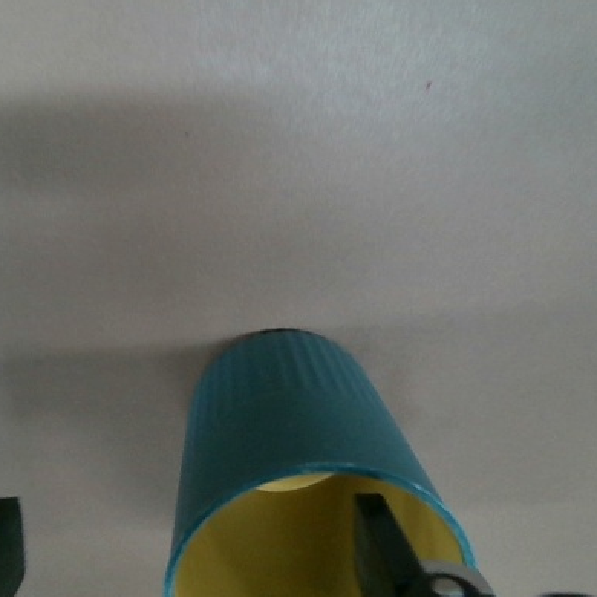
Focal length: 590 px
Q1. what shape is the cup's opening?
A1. it's round, though the bottom of the picture cuts part of it off.

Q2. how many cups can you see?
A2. there's just one cup.

Q3. What is the remaining forward travel for the fingers to reach the dark teal cup at (x=293, y=415)? In cm, please.
A3. About 0.9 cm along the axis.

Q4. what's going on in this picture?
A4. a teal cup with a yellow inside is on a plain greyish surface, with a dark gripper finger reaching into its opening.

Q5. how far left or right do the fingers have to go to be in line with the dark teal cup at (x=293, y=415)
In cm, please.
A5. Looks like 3.0 cm to the right.

